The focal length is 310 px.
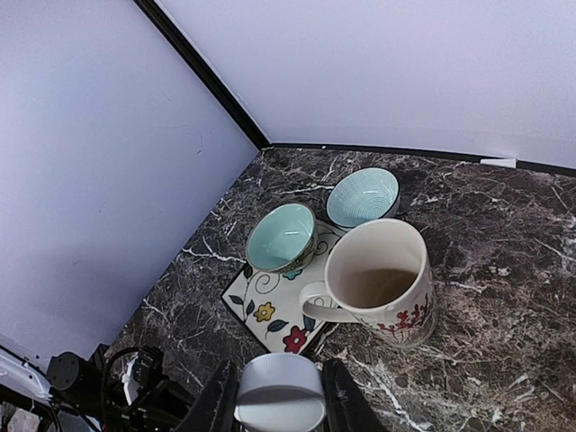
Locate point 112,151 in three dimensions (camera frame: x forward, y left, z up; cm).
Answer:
(63.6, 39.0, 15.2)

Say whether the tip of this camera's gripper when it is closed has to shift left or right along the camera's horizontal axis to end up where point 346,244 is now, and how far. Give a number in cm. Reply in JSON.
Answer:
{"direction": "right", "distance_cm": 6.3}

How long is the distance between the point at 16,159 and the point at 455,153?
875mm

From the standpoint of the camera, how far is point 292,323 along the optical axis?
41.5 centimetres

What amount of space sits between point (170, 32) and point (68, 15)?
0.262m

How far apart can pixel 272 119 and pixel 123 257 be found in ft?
1.677

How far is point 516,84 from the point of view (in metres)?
0.294

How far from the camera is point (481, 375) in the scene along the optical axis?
0.242 meters

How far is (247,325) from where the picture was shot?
0.447m

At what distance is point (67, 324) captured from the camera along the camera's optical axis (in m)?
0.617

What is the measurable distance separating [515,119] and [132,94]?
0.763 meters

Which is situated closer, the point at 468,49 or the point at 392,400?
the point at 392,400

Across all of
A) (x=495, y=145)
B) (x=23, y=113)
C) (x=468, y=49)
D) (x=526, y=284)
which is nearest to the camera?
(x=526, y=284)

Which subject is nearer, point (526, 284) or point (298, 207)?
point (526, 284)

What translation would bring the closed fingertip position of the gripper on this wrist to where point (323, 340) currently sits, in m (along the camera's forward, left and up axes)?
(0.286, -0.057, -0.110)

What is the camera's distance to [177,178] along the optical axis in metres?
0.754

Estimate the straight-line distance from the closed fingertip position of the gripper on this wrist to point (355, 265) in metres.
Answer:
0.219

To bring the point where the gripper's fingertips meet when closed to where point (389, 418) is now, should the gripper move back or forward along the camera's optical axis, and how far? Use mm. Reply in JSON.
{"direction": "forward", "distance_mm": 175}

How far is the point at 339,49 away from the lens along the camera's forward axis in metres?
0.450

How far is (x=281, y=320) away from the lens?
427 millimetres

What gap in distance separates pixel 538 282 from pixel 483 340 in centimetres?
9.4

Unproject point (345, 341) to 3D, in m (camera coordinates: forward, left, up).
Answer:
(0.363, -0.083, -0.157)

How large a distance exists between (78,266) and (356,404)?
0.754 metres

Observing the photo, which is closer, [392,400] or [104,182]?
[392,400]

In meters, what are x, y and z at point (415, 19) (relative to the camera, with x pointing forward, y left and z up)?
(0.323, -0.179, 0.260)

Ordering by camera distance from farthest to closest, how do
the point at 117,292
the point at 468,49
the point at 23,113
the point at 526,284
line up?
the point at 117,292
the point at 23,113
the point at 468,49
the point at 526,284

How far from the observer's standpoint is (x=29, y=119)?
19.58 inches
